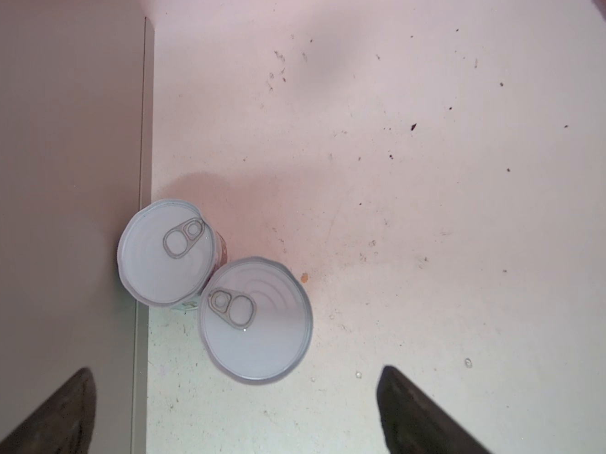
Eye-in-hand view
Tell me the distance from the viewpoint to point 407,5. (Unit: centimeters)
35.7 centimetres

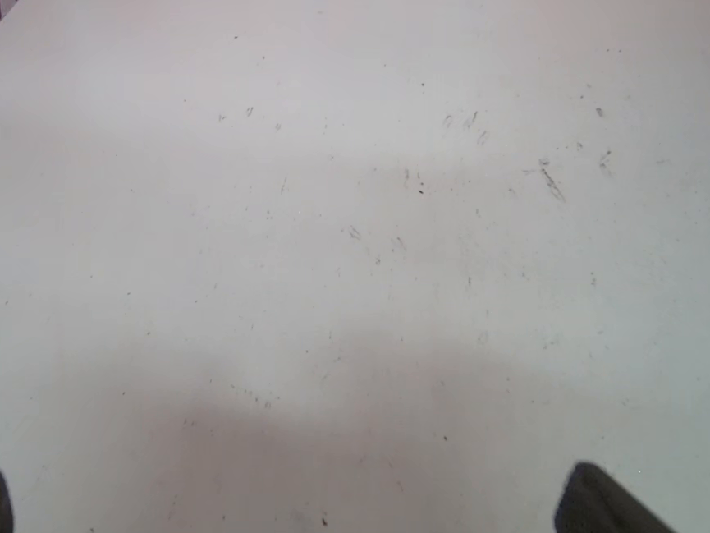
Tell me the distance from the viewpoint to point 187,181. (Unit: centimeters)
23.5 centimetres

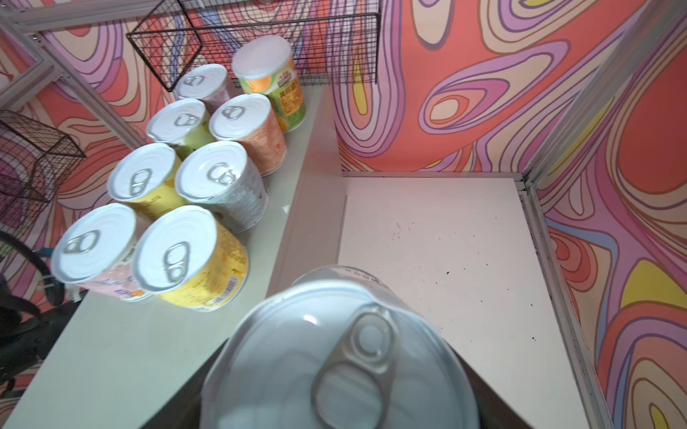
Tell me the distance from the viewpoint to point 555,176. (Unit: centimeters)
59.6 centimetres

